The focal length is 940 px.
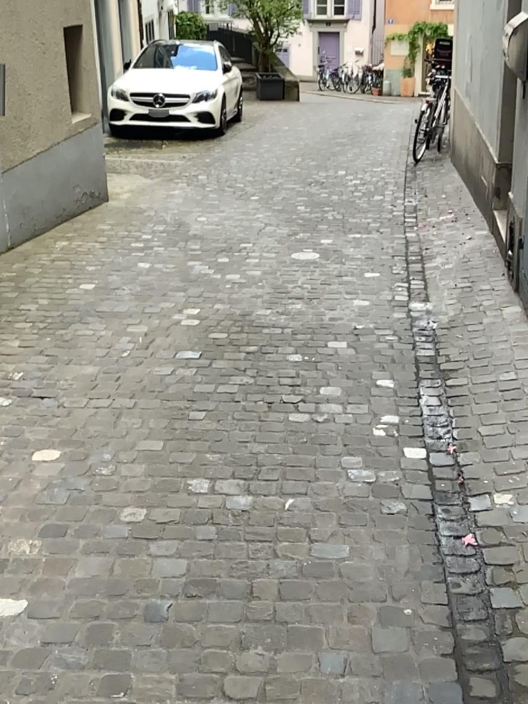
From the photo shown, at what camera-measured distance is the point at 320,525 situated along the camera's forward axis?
300cm

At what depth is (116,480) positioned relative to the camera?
10.8ft

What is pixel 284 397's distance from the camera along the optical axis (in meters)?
3.96

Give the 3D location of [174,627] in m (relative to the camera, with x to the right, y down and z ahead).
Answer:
(-0.23, 0.71, 2.51)

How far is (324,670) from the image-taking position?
234 centimetres

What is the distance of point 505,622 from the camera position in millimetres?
2491

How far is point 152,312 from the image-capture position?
4963mm

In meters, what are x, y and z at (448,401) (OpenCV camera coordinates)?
(0.76, 0.20, 3.87)

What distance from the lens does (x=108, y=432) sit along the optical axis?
3651mm

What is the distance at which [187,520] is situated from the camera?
3.04m

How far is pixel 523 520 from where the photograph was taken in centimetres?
296

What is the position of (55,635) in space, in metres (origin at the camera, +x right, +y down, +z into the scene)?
(-0.53, 0.72, 2.47)
